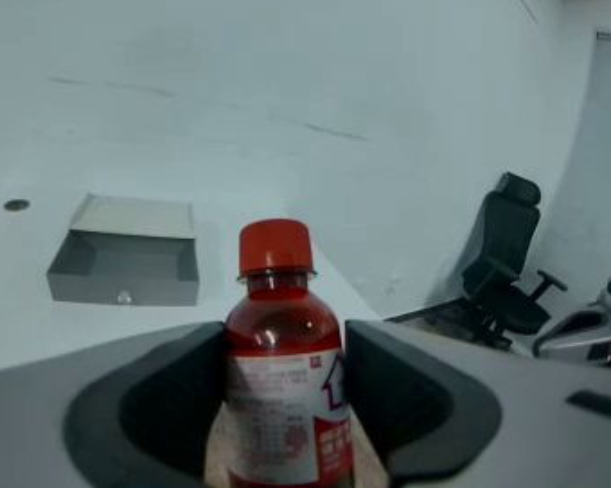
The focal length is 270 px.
Input: How much farther from the viewer is the surface at column 155, row 234 than the bottle at column 284, row 392?
Output: 0.355 m
Input: How much farther from the viewer is the surface at column 432, row 262 than the surface at column 505, row 63?
Output: 0.531 m
Input: How much farther from the viewer is the surface at column 56, row 284 than the surface at column 317, row 304?
Output: 0.199 m
Input: How much farther from the viewer is the surface at column 502, row 286 than the surface at column 108, row 79?
Output: 1.131 m
Input: Straight-line distance, the bottle at column 284, row 392 to the surface at column 317, row 304?
Output: 0.031 m
